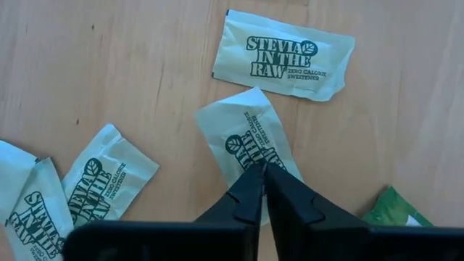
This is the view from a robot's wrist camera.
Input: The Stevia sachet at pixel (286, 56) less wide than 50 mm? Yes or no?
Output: yes
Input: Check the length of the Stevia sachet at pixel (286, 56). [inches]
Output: 2.4
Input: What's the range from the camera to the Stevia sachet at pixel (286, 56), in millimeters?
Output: 109
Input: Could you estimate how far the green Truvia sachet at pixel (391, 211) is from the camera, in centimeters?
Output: 10.6
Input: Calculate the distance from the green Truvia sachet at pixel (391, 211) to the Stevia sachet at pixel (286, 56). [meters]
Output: 0.086
